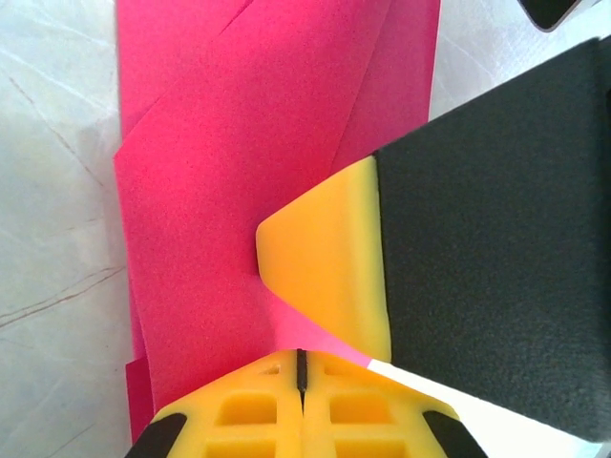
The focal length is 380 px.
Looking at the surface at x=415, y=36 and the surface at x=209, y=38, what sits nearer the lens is the surface at x=209, y=38.
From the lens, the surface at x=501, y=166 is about 0.05 m away.
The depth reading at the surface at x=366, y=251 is 0.06 m.
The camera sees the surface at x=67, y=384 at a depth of 0.07 m.
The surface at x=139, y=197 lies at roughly 0.08 m from the camera.
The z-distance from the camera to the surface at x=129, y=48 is 0.07 m.
